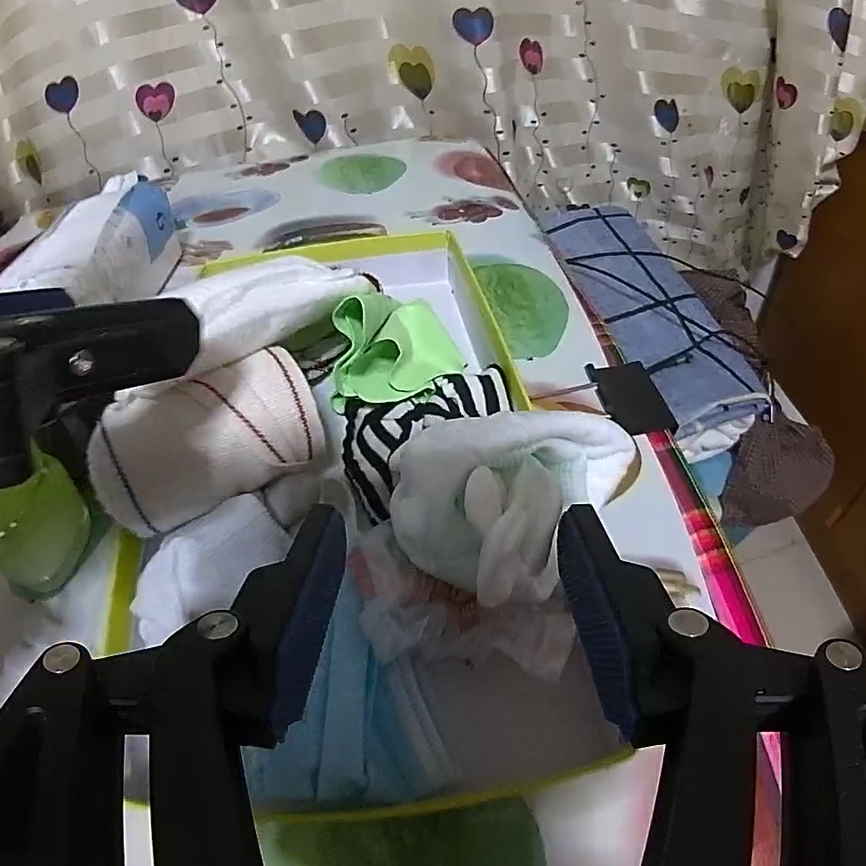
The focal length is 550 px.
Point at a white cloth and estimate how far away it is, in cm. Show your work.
Location: (581, 453)
Opposite edges: (438, 577), (542, 412)
Size in pixels = sqrt((542 - 438)**2 + (577 - 412)**2) = 195 px
Physical size ~ 5.2 cm
Depth = focal length * physical size / size in pixels = 550 * 5.2 / 195 = 14.7 cm
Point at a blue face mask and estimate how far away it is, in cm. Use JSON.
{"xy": [363, 741], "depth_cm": 11.7}
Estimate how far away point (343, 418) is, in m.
0.22
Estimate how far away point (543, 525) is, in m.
0.13
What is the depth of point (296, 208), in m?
0.42
